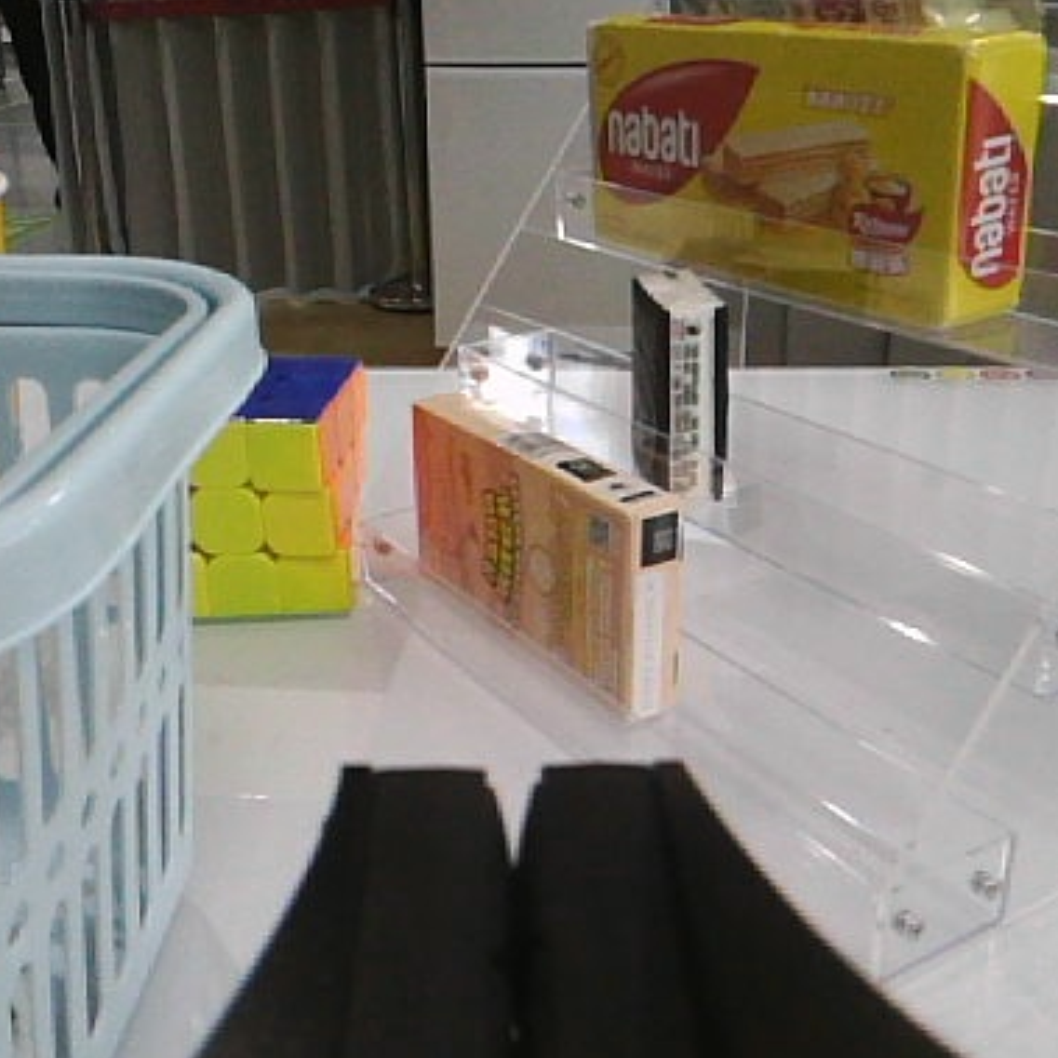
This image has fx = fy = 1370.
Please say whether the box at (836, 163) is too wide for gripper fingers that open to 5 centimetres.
Yes.
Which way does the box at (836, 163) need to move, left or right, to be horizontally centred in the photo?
left
